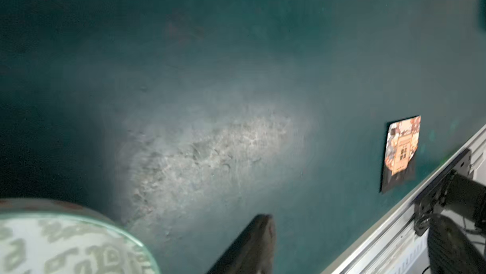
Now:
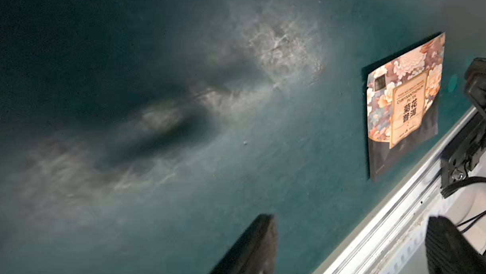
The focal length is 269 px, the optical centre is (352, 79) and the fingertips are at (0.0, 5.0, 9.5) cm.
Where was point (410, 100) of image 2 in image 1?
[403, 147]
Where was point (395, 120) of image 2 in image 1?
[396, 156]
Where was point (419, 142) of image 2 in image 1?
[405, 179]
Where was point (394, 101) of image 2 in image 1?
[397, 144]
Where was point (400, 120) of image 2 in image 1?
[398, 158]
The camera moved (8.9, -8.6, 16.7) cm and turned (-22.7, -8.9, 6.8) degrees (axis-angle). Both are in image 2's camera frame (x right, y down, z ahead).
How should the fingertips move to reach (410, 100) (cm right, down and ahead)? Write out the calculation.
Same point in image 1: (403, 147)
Lens distortion: small, but non-square pixels can throw off triangulation
Depth by eye ≈ 19.4 cm
Right of the camera = (x − centre x) × depth / focal length = (410 − 352) × 19.4 / 269 = 4.2 cm
Down from the camera = (y − centre y) × depth / focal length = (100 − 79) × 19.4 / 269 = 1.5 cm
From the fingertips = (right, down, depth) − fingertips = (4.2, 1.5, 19.4) − (0.0, 5.0, 9.5) = (4.2, -3.5, 9.9) cm
Would the fingertips close on that exact spot? no
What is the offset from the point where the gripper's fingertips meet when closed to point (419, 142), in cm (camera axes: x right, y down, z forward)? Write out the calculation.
Same point in image 1: (405, 179)
Lens distortion: small, but non-square pixels can throw off triangulation
Depth by eye ≈ 23.3 cm
Right of the camera ≈ 5.8 cm
Down from the camera ≈ 5.1 cm
From the fingertips = (right, down, depth) − fingertips = (5.8, 5.1, 23.3) − (0.0, 5.0, 9.5) = (5.8, 0.1, 13.8) cm
Would the fingertips close on that exact spot? no
